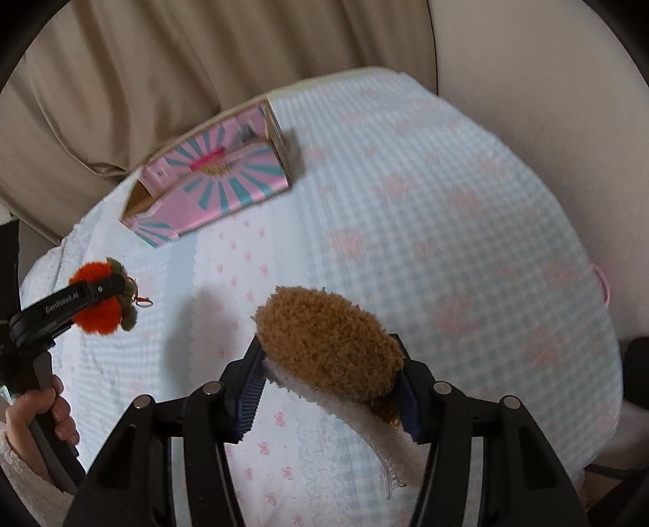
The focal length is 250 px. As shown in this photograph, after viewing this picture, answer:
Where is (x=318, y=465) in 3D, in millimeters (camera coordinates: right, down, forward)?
(-7, 181, 190)

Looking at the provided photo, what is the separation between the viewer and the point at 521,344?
186 mm

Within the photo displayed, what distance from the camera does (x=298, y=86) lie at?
59.5cm

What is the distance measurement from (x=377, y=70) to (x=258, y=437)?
90.8 cm

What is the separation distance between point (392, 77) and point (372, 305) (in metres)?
0.622

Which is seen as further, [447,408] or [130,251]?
[130,251]

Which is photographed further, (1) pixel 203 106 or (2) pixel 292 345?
(1) pixel 203 106

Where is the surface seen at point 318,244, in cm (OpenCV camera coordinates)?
(-0.8, -4.1, 30.8)

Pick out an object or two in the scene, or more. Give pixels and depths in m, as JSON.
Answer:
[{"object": "box", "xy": [211, 178], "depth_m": 0.316}]

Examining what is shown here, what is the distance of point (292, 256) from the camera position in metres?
0.311

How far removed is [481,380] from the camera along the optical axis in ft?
0.610

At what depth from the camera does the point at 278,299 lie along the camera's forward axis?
0.331ft

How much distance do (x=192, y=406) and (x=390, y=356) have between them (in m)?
0.072

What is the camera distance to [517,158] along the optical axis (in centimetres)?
26.5

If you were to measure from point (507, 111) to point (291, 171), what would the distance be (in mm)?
555

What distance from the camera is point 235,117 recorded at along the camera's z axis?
14.78 inches

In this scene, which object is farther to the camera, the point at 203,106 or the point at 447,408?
the point at 203,106

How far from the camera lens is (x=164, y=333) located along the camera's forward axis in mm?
317
